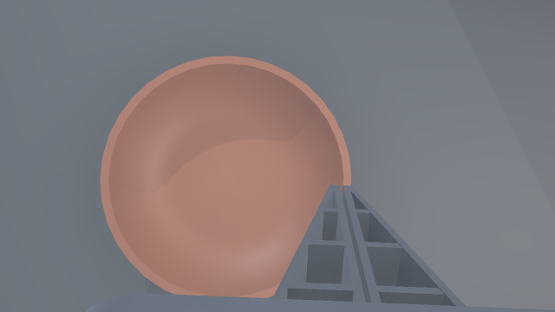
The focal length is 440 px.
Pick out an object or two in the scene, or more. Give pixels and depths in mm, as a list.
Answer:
- bowl (219, 175): 178 mm

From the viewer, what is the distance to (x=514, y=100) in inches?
7.85

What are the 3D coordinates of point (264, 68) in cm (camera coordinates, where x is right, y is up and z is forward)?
(-0.5, 3.4, 16.8)

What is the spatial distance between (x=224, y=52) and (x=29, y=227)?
0.342ft

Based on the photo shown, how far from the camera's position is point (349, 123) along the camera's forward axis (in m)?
0.19

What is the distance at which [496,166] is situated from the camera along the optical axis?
0.20 metres

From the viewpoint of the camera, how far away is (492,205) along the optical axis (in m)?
0.19

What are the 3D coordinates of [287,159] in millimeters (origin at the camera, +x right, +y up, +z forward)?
(4, -1, 181)

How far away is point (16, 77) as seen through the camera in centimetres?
17.7

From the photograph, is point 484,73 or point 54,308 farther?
point 484,73

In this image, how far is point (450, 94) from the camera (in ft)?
0.64

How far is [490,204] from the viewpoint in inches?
7.62

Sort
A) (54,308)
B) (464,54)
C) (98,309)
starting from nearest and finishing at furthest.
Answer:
(98,309) → (54,308) → (464,54)

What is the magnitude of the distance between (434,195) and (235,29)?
112mm

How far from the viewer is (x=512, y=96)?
0.20m

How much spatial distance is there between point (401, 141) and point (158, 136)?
0.10 meters

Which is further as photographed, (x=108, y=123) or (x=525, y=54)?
(x=525, y=54)

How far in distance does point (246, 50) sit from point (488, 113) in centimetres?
11.1
